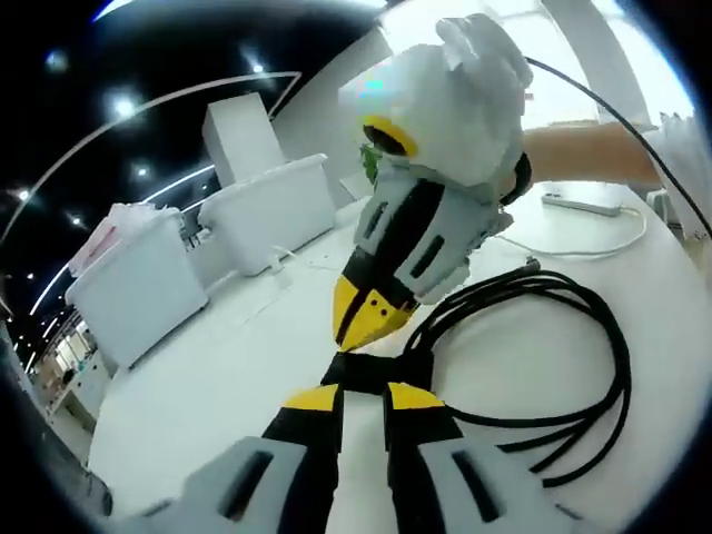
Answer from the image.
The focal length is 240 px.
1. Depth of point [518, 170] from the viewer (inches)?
4.3 inches
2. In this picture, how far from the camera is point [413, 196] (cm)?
13.4 centimeters
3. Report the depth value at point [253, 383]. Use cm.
19.6 centimeters
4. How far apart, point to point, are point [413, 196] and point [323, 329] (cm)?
16.9 centimeters
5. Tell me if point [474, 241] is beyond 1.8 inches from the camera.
Yes
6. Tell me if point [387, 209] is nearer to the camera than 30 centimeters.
Yes
